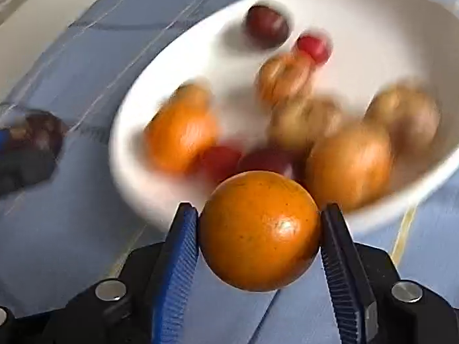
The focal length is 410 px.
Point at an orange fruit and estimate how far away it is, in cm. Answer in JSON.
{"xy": [259, 231], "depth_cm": 10.2}
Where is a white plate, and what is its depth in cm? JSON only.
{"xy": [444, 30], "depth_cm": 26.3}
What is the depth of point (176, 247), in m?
0.097
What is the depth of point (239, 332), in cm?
18.3
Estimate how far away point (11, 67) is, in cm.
122.3
